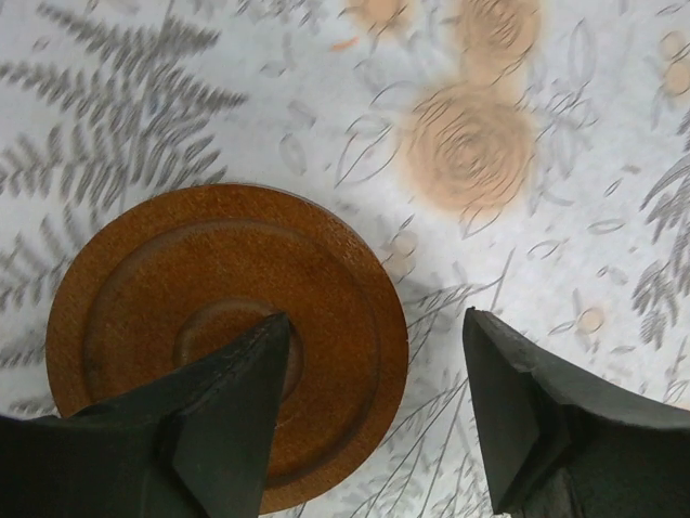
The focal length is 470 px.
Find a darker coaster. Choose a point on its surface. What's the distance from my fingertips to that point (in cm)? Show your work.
Where the fingertips would meet: pixel (380, 321), depth ≈ 14.9 cm
Darker coaster: pixel (224, 255), depth ≈ 14.2 cm
Ahead = object depth − fingertip depth = 14.2 − 14.9 = -0.7 cm
Right of the fingertips ≈ -4.8 cm
Down from the fingertips ≈ -2.1 cm
Total distance = √(ahead² + right² + down²) = √((-0.7)² + (-4.8)² + (-2.1)²) = 5.3 cm
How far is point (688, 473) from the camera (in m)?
0.049
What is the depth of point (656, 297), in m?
0.173
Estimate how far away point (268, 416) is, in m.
0.109
